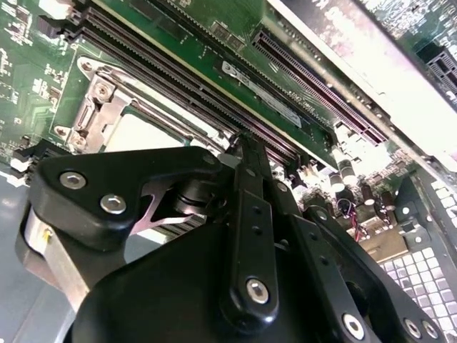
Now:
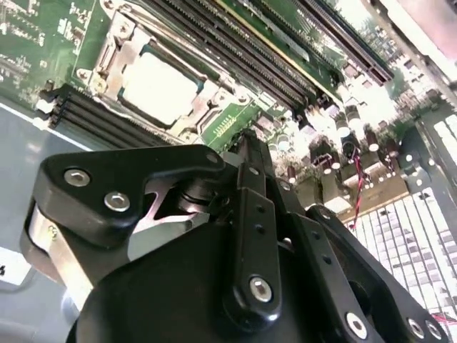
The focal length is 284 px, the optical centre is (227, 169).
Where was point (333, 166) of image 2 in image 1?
hidden
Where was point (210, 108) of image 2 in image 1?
hidden
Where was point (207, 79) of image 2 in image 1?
[193, 138]
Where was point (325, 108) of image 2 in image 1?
[318, 169]
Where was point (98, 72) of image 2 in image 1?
[77, 131]
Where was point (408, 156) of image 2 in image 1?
[405, 209]
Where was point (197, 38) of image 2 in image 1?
[181, 100]
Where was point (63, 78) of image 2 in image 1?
[39, 135]
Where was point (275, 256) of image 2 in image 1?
on the gripper
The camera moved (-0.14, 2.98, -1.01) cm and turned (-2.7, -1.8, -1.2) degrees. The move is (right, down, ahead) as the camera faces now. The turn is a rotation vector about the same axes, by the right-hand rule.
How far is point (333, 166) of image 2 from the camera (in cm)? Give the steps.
Same point in image 1: hidden, so can't triangulate
Depth ≈ 21.0 cm
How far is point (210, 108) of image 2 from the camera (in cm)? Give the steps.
Same point in image 1: hidden, so can't triangulate
Depth ≈ 19.3 cm
